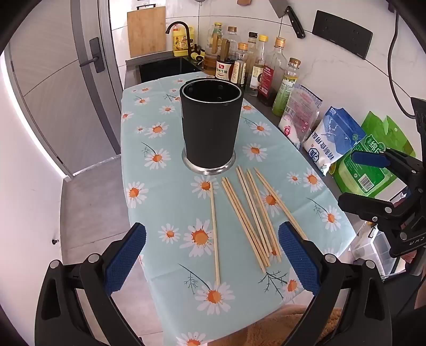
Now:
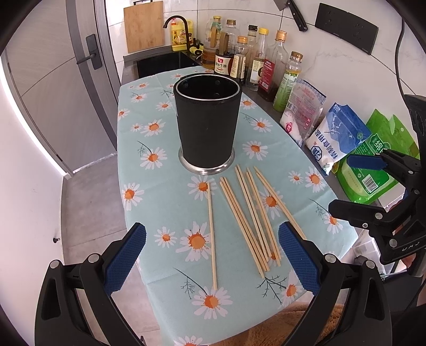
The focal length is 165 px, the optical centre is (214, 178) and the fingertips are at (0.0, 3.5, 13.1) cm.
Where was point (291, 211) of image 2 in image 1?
[290, 210]
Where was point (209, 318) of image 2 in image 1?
[212, 313]
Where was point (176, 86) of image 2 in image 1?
[182, 89]
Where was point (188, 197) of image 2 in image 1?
[191, 195]
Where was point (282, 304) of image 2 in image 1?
[284, 299]
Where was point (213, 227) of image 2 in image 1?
[216, 224]
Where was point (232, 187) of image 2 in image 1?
[234, 187]
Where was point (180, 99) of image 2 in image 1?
[186, 102]
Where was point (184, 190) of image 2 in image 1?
[187, 189]
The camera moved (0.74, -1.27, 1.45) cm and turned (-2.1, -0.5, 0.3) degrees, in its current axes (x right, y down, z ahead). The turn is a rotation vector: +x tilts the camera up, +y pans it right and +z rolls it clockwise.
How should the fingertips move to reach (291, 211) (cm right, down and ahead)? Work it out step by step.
Match in image 1: (290, 210)
Lens distortion: small
Corrected for the turn = (290, 210) rotated by (2.1, 0.5, -0.3) degrees = (291, 203)
Parallax in y = 203 - 211 = -8 px, too small to triangulate
Depth ~ 29.1 cm
Right of the camera ~ 15.0 cm
Down from the camera ~ 6.6 cm
From the fingertips = (right, down, depth) - fingertips = (15.0, 6.6, 29.1) - (0.0, 3.5, 13.1) = (15.0, 3.1, 16.0) cm
Between the fingers? no
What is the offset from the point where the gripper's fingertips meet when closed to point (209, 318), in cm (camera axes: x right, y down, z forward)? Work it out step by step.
Match in image 1: (212, 313)
Lens distortion: too large to triangulate
Depth ~ 18.6 cm
Right of the camera ~ -0.7 cm
Down from the camera ~ 21.8 cm
From the fingertips = (right, down, depth) - fingertips = (-0.7, 21.8, 18.6) - (0.0, 3.5, 13.1) = (-0.7, 18.3, 5.5) cm
Between the fingers? no
